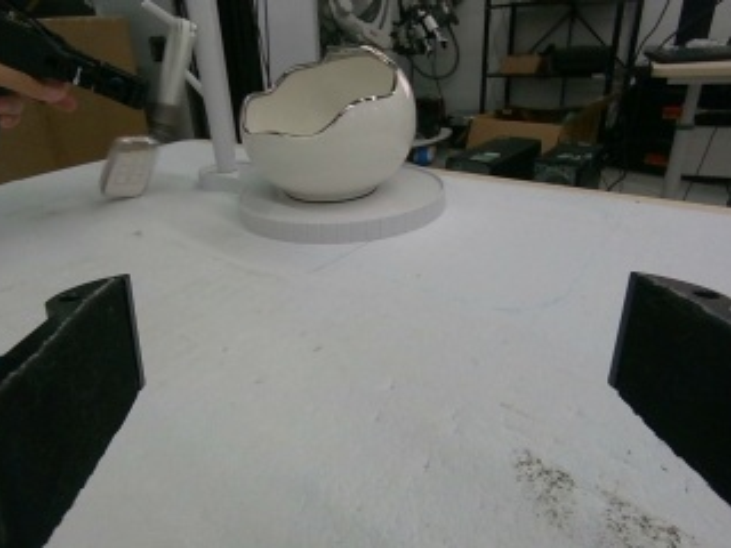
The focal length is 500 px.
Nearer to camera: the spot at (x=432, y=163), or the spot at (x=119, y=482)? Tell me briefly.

The spot at (x=119, y=482) is closer.

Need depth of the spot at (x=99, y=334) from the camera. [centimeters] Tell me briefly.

Somewhere near 7.4 centimetres.

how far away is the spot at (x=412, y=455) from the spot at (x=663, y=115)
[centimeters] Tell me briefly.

270.7 centimetres or so.

